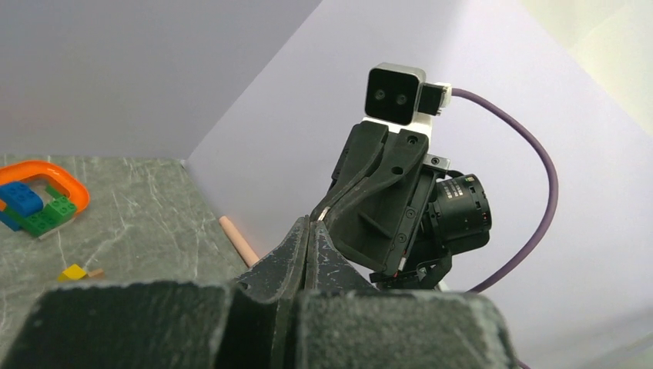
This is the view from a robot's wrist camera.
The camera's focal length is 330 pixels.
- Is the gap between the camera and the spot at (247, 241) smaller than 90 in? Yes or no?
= Yes.
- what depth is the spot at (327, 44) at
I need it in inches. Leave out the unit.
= 32.2
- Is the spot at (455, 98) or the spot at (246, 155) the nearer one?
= spot at (455, 98)
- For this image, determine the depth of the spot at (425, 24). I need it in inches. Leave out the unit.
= 28.9
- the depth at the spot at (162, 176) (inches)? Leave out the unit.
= 34.6
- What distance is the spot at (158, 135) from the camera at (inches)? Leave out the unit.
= 33.1
